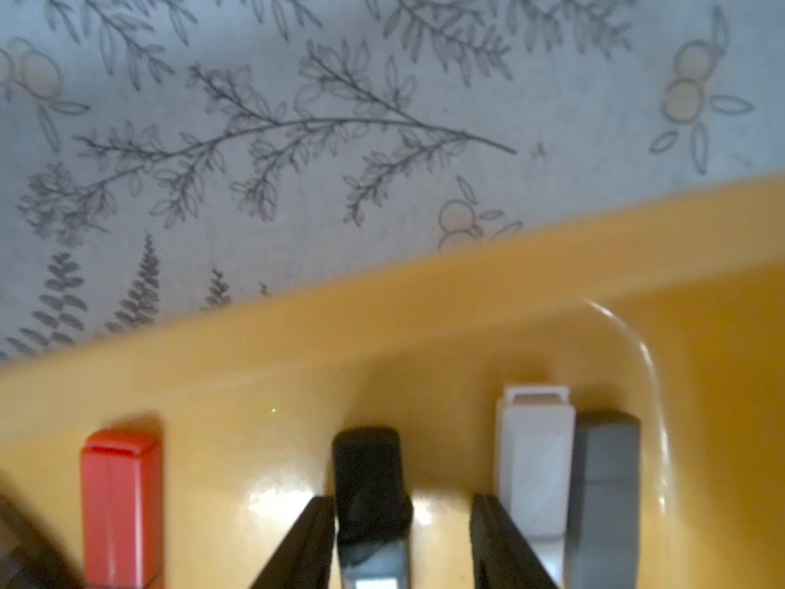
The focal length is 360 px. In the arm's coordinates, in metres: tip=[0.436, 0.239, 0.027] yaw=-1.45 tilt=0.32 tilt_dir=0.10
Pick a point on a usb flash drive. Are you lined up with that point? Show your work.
Usb flash drive: at (0, 558)
Where the gripper would land: (404, 515)
Gap right in the image ≈ -0.109 m
Gap up in the image ≈ -0.014 m
Image right, in the arm's axes = (cos(yaw), sin(yaw)) = (cos(-1.45), sin(-1.45)) = (0.121, -0.993)
Image up, in the arm's axes = (-sin(yaw), cos(yaw)) = (0.993, 0.121)
Move = gap right × image right + gap up × image up = -0.109 × (0.121, -0.993) + (-0.014) × (0.993, 0.121) = (-0.027, 0.107) m
Target = tip + move = (0.436, 0.239) + (-0.027, 0.107) = (0.409, 0.346) m
Distance to move = √((-0.027)² + 0.107²) = 0.110 m
Lined up (within 0.02 m)? 0.110 ≥ 0.02, so no
